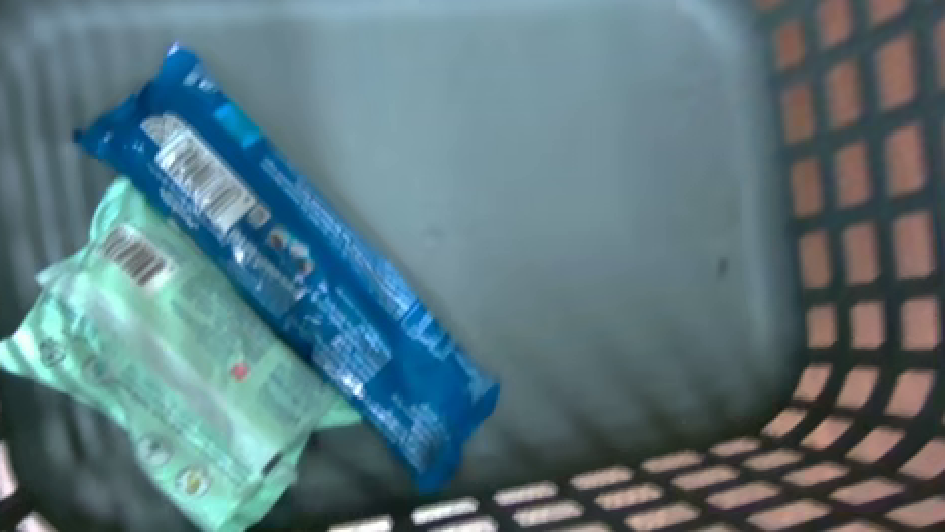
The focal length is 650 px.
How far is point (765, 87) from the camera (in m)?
0.32
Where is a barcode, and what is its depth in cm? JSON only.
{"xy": [131, 251], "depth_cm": 24.7}
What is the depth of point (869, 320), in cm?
29.1
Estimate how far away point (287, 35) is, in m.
0.29
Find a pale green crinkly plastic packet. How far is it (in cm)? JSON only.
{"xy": [141, 336], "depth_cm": 24.2}
